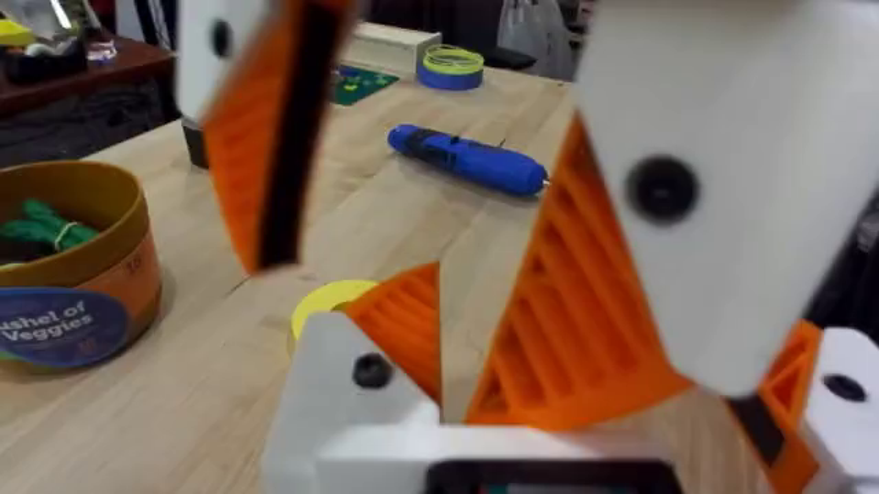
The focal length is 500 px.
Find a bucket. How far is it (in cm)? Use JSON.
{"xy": [69, 268], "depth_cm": 29.7}
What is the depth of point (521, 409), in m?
0.13
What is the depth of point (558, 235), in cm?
11.0
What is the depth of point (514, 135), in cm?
71.3
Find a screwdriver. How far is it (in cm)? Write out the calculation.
Location: (467, 157)
Edge pixels: (460, 179), (472, 140)
Apparent size = √((472 − 460)² + (179 − 140)²) = 41 px
True size ≈ 4.7 cm
Depth = focal length × true size ÷ apparent size = 500 × 4.7 ÷ 41 = 57.3 cm
